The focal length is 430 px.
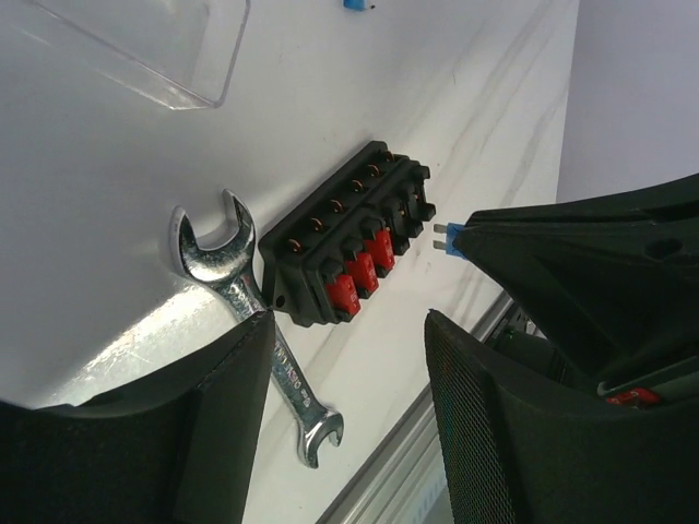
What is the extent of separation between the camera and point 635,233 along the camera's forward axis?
139 mm

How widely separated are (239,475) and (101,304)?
7.0 cm

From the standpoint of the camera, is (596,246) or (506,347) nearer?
(596,246)

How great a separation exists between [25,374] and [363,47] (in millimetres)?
192

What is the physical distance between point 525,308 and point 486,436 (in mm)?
107

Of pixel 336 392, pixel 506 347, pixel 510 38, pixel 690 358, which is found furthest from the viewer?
pixel 506 347

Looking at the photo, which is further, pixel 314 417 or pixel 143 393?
pixel 314 417

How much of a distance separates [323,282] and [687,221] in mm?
126

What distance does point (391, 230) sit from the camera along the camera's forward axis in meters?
0.21

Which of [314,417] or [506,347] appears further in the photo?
[506,347]

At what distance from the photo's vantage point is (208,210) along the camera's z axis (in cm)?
15.8

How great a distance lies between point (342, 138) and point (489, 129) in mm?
203

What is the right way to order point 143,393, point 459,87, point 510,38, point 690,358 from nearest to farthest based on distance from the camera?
point 143,393
point 690,358
point 459,87
point 510,38

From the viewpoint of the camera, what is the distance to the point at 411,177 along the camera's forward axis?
22.0 centimetres

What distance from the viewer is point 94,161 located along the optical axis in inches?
4.86

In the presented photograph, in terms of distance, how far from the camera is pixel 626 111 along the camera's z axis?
550 millimetres

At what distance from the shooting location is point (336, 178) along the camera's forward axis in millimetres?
205

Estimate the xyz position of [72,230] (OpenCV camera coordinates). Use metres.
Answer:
(-0.080, -0.010, 0.123)

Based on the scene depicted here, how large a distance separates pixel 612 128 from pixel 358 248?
545 mm

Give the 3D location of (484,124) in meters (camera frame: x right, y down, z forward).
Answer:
(0.112, -0.115, 0.353)

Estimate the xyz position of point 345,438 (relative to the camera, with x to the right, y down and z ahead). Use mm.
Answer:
(-2, 112, 273)

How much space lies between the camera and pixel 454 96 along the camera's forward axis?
11.75 inches

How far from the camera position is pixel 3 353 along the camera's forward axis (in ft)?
0.38
